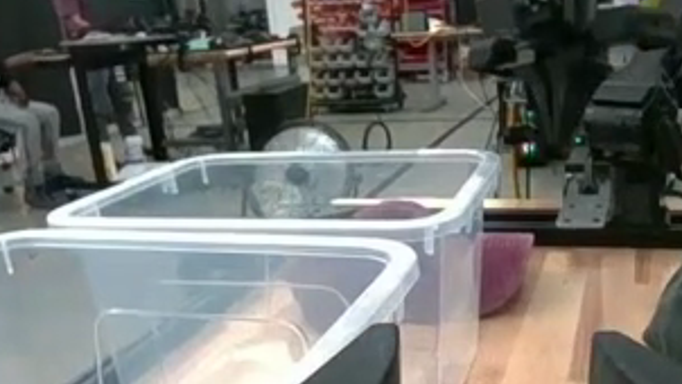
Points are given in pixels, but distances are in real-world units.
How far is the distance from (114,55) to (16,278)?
3549mm

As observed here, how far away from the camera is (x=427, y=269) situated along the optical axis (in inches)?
14.51

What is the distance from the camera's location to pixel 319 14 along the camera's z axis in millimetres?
4853

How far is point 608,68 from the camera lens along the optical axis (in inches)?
26.31

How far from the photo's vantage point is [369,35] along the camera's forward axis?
477.4 centimetres

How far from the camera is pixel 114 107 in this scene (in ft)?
13.269

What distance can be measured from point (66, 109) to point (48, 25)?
0.437 m

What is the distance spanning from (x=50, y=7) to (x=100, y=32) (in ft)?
1.259

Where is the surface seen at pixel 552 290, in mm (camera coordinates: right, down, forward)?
(183, 85, 612)

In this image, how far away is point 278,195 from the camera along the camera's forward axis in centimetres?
56.5

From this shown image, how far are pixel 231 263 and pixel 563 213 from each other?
47.2 centimetres

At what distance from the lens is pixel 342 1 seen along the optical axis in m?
4.867

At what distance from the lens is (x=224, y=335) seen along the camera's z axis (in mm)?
424

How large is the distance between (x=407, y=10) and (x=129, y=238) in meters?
4.711

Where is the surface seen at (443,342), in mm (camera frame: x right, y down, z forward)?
(59, 85, 408)

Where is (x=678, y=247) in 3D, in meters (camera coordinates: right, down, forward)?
(0.328, 0.053, 0.672)

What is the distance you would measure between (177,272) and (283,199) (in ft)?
0.543

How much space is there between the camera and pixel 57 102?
418.1 centimetres

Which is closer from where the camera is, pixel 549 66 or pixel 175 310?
pixel 175 310

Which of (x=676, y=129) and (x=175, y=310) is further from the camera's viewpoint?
(x=676, y=129)
